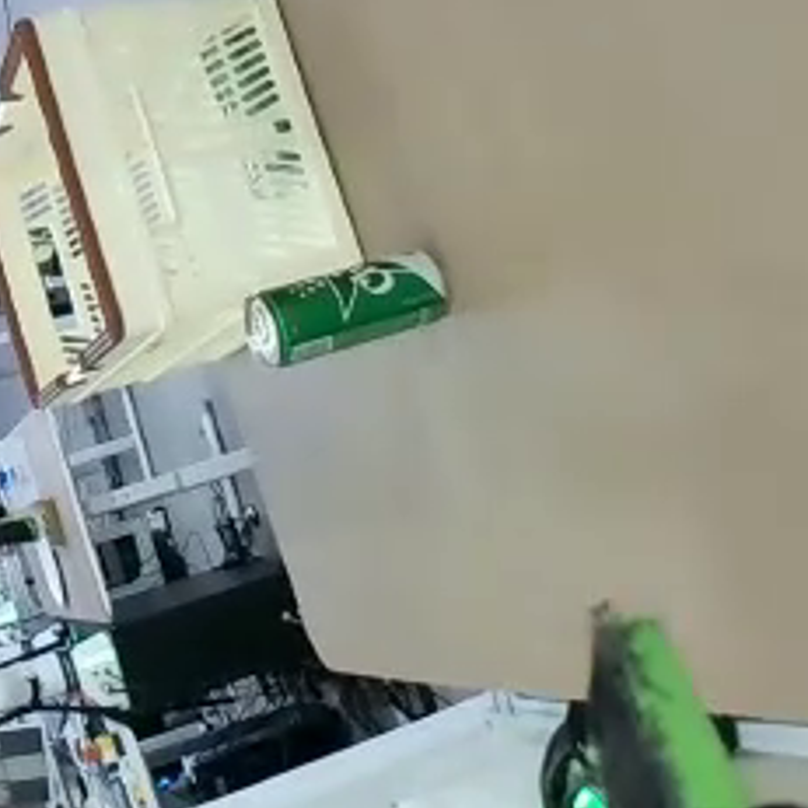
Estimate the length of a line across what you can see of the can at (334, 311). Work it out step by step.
Real span ≈ 13.4 cm
Edges: (250, 335), (441, 281)
Apparent span = √((441 - 250)² + (335 - 281)²) = 198 px
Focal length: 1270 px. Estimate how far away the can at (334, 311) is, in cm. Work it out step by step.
Distance = focal length × real span / apparent span = 1270 × 13.4 / 198 = 85.9 cm
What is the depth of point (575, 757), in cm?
103.0
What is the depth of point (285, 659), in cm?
334.3
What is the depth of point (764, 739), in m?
0.853
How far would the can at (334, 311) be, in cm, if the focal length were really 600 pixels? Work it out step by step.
Distance = focal length × real span / apparent span = 600 × 13.4 / 198 = 40.6 cm
